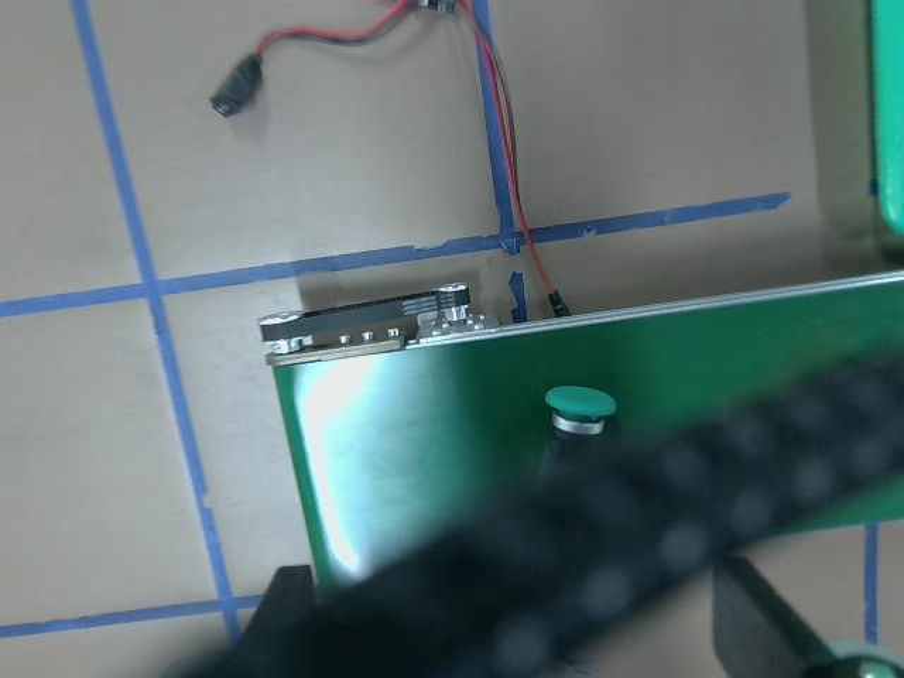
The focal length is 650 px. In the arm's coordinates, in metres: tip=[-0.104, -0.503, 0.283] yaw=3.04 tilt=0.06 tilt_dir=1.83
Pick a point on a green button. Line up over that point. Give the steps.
Green button: pixel (579, 403)
Going straight down, the gripper lands at: (506, 576)
Error right in the picture ≈ 0.061 m
Error up in the picture ≈ -0.016 m (measured parallel to the ground, though from here the point appears above the landing spot)
Picture right, in the arm's axes = (cos(yaw), sin(yaw)) = (cos(3.04), sin(3.04)) = (-0.995, 0.101)
Picture up, in the arm's axes = (-sin(yaw), cos(yaw)) = (-0.101, -0.995)
Move = error right · picture right + error up · picture up = 0.061 · (-0.995, 0.101) + (-0.016) · (-0.101, -0.995) = (-0.059, 0.022) m
New position = tip + move = (-0.104, -0.503) + (-0.059, 0.022) = (-0.163, -0.481) m
Length of the move = √((-0.059)² + 0.022²) = 0.063 m
Lined up to begin with (within 0.02 m)? 0.063 ≥ 0.02, so no
